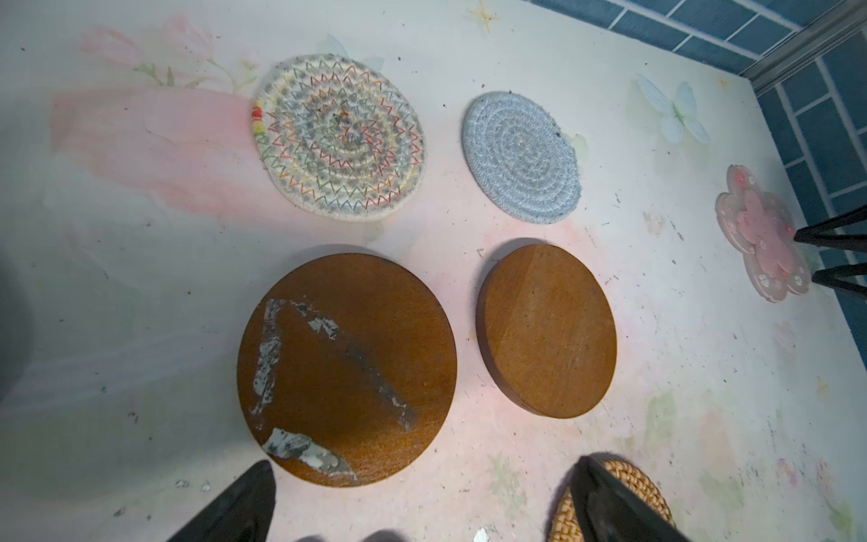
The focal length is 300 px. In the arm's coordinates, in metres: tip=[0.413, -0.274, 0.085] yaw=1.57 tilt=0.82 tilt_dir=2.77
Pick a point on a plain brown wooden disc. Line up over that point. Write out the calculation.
Plain brown wooden disc: at (362, 375)
Where the gripper would land: (374, 439)
Error right in the image ≈ -0.007 m
Error up in the image ≈ 0.029 m
Image right, in the arm's axes = (cos(yaw), sin(yaw)) = (cos(1.57), sin(1.57)) = (0.001, 1.000)
Image up, in the arm's axes = (-sin(yaw), cos(yaw)) = (-1.000, 0.001)
Move = error right · image right + error up · image up = -0.007 · (0.001, 1.000) + 0.029 · (-1.000, 0.001) = (-0.029, -0.007) m
Goal = tip + move = (0.413, -0.274) + (-0.029, -0.007) = (0.384, -0.281) m
Distance to move = √((-0.029)² + (-0.007)²) = 0.030 m
Lined up before the move (within 0.02 m)? 0.030 ≥ 0.02, so no
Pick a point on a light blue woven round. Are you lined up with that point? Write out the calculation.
Light blue woven round: at (522, 162)
Where the gripper would land: (374, 439)
Error right in the image ≈ 0.110 m
Error up in the image ≈ 0.180 m
Image right, in the arm's axes = (cos(yaw), sin(yaw)) = (cos(1.57), sin(1.57)) = (0.001, 1.000)
Image up, in the arm's axes = (-sin(yaw), cos(yaw)) = (-1.000, 0.001)
Move = error right · image right + error up · image up = 0.110 · (0.001, 1.000) + 0.180 · (-1.000, 0.001) = (-0.180, 0.110) m
Goal = tip + move = (0.413, -0.274) + (-0.180, 0.110) = (0.233, -0.164) m
Distance to move = √((-0.180)² + 0.110²) = 0.211 m
Lined up (within 0.02 m)? 0.211 ≥ 0.02, so no
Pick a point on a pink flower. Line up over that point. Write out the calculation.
Pink flower: at (106, 44)
Where the gripper would land: (374, 439)
Error right in the image ≈ -0.142 m
Error up in the image ≈ 0.181 m
Image right, in the arm's axes = (cos(yaw), sin(yaw)) = (cos(1.57), sin(1.57)) = (0.001, 1.000)
Image up, in the arm's axes = (-sin(yaw), cos(yaw)) = (-1.000, 0.001)
Move = error right · image right + error up · image up = -0.142 · (0.001, 1.000) + 0.181 · (-1.000, 0.001) = (-0.181, -0.142) m
Goal = tip + move = (0.413, -0.274) + (-0.181, -0.142) = (0.232, -0.416) m
Distance to move = √((-0.181)² + (-0.142)²) = 0.230 m
Lined up before the move (within 0.02 m)? 0.230 ≥ 0.02, so no
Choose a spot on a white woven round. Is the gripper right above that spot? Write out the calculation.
White woven round: at (338, 134)
Where the gripper would land: (374, 439)
Error right in the image ≈ -0.028 m
Error up in the image ≈ 0.162 m
Image right, in the arm's axes = (cos(yaw), sin(yaw)) = (cos(1.57), sin(1.57)) = (0.001, 1.000)
Image up, in the arm's axes = (-sin(yaw), cos(yaw)) = (-1.000, 0.001)
Move = error right · image right + error up · image up = -0.028 · (0.001, 1.000) + 0.162 · (-1.000, 0.001) = (-0.162, -0.028) m
Goal = tip + move = (0.413, -0.274) + (-0.162, -0.028) = (0.251, -0.302) m
Distance to move = √((-0.162)² + (-0.028)²) = 0.164 m
Lined up (within 0.02 m)? 0.164 ≥ 0.02, so no
